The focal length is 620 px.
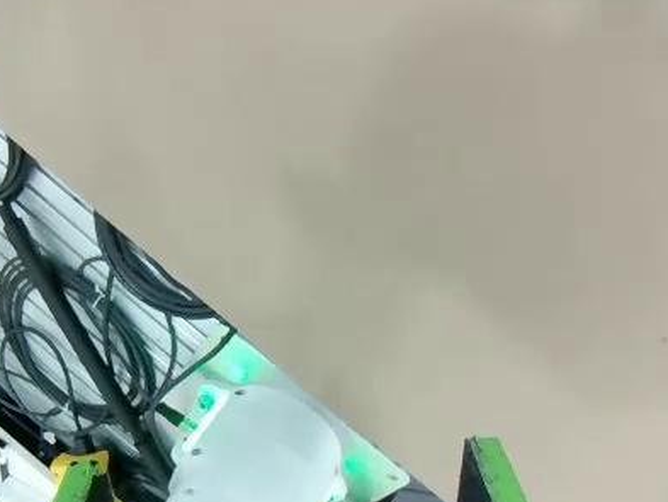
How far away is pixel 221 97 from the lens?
29.5 cm

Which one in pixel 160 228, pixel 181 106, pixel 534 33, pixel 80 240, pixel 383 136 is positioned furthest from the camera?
pixel 80 240

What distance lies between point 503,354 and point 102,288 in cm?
43.4

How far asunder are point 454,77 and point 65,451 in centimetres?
74.3

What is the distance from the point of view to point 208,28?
27.9 cm

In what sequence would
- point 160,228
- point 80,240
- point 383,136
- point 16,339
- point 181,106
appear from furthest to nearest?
1. point 16,339
2. point 80,240
3. point 160,228
4. point 181,106
5. point 383,136

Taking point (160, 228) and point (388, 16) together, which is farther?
point (160, 228)

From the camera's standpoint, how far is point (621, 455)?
31.0cm

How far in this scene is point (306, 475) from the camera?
53.4cm

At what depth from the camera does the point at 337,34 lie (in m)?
0.262

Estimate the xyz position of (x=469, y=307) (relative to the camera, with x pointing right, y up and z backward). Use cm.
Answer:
(6.8, -2.7, -30.3)

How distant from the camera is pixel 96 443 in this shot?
72.8cm

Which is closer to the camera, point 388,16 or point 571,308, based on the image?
point 388,16

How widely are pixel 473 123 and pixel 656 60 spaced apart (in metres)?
0.085

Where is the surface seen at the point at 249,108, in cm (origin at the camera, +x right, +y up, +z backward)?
(-4.0, 7.0, -29.3)

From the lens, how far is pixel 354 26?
0.258 metres

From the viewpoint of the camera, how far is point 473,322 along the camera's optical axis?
0.306 m

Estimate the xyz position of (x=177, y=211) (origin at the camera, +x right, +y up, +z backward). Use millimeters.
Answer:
(-87, 23, -338)

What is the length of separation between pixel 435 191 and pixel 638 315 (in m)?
0.115

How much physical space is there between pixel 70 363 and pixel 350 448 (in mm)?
353

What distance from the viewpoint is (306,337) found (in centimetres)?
34.8

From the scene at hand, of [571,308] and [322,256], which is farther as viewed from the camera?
[322,256]
